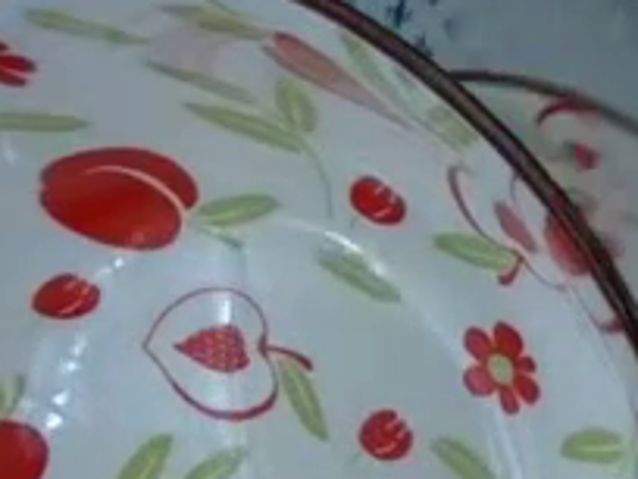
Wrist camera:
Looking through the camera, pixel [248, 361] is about 6.2 inches away.
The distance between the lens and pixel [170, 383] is 6.4 inches.
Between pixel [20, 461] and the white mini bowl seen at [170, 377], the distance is 1.0 inches.
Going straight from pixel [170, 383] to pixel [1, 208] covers 1.3 inches.
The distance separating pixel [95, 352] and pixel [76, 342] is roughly 0.1 inches.
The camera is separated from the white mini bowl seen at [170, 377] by 6.4 inches.
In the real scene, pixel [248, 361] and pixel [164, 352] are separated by 0.5 inches, point to point.
